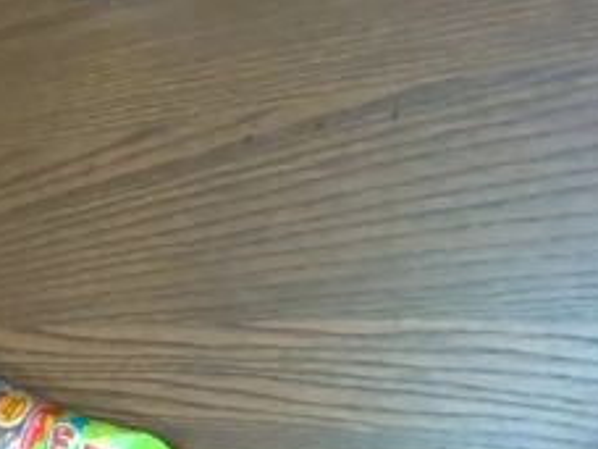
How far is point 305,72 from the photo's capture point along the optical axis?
19.20 inches

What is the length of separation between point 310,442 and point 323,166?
144 mm

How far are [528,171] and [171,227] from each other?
18.8 centimetres

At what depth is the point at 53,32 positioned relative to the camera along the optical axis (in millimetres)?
560

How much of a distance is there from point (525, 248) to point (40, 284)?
27.8cm

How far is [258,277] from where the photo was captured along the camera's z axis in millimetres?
466

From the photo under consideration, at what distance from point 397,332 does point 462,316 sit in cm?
3.1

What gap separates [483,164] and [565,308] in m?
0.078

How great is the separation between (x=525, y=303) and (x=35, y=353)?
27.9 cm

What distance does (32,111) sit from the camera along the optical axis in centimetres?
55.1

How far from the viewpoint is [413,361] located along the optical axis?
1.405 ft

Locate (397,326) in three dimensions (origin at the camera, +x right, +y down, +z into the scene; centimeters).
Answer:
(4.6, 5.1, 43.5)

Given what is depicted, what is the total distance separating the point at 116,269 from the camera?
1.637 ft

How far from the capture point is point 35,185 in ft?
1.756

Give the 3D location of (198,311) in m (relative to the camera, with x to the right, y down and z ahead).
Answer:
(-0.057, 0.048, 0.473)

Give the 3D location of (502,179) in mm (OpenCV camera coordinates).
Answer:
(92, -20, 437)

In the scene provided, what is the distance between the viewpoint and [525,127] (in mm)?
440

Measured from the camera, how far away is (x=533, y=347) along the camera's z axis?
1.353ft
